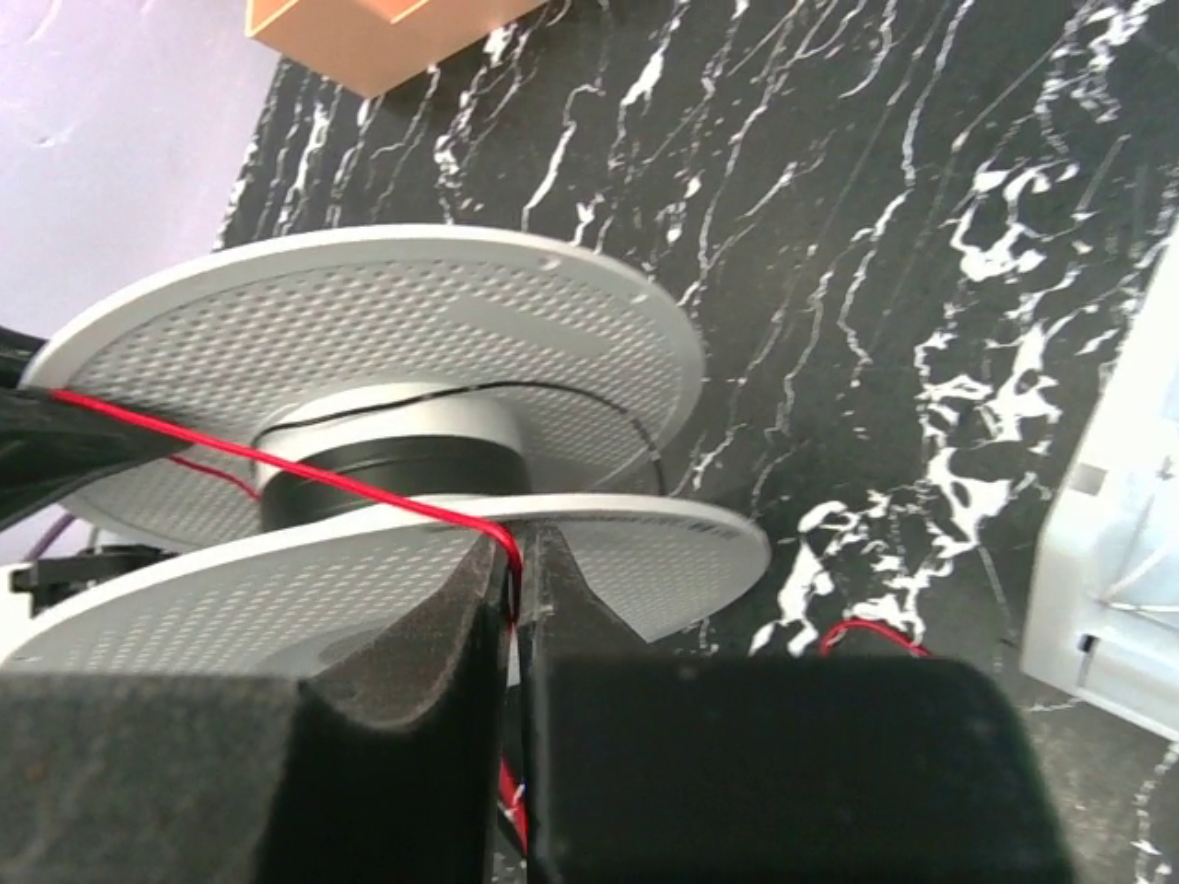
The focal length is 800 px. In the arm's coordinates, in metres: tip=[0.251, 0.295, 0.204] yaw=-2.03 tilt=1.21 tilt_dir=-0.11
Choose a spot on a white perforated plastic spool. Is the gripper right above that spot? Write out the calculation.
White perforated plastic spool: at (290, 321)
Spot straight below the gripper: (881, 574)
Error right in the image ≈ -0.052 m
Error up in the image ≈ 0.053 m
Image right, in the arm's axes = (cos(yaw), sin(yaw)) = (cos(-2.03), sin(-2.03)) = (-0.443, -0.896)
Image up, in the arm's axes = (-sin(yaw), cos(yaw)) = (0.896, -0.443)
Move = error right * image right + error up * image up = -0.052 * (-0.443, -0.896) + 0.053 * (0.896, -0.443) = (0.071, 0.023) m
Target = tip + move = (0.251, 0.295) + (0.071, 0.023) = (0.322, 0.318) m
Length of the move = sqrt(0.071^2 + 0.023^2) = 0.075 m
Lined up (within 0.02 m)? 0.075 >= 0.02, so no
